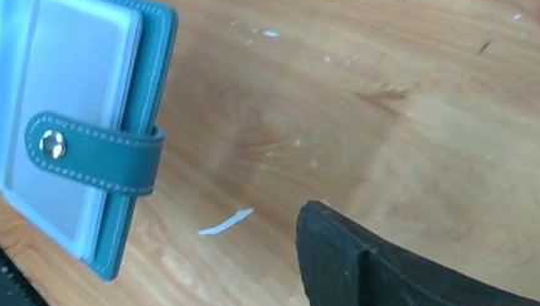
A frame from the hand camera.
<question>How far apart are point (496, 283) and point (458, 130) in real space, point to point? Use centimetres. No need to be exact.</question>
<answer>The Euclidean distance from point (496, 283) to point (458, 130) measures 6 cm.</answer>
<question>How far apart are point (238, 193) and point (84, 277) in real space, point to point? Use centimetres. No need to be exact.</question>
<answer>The Euclidean distance from point (238, 193) to point (84, 277) measures 12 cm.</answer>
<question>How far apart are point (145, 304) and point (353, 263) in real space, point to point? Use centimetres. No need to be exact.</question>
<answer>The Euclidean distance from point (145, 304) to point (353, 263) measures 22 cm.</answer>
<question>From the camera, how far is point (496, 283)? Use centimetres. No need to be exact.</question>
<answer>Along the camera's viewing axis, point (496, 283) is 23 cm out.</answer>
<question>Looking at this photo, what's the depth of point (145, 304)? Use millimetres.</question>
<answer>The estimated depth of point (145, 304) from the camera is 297 mm.</answer>
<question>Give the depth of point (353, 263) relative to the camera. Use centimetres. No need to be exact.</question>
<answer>From the lens, point (353, 263) is about 10 cm away.</answer>
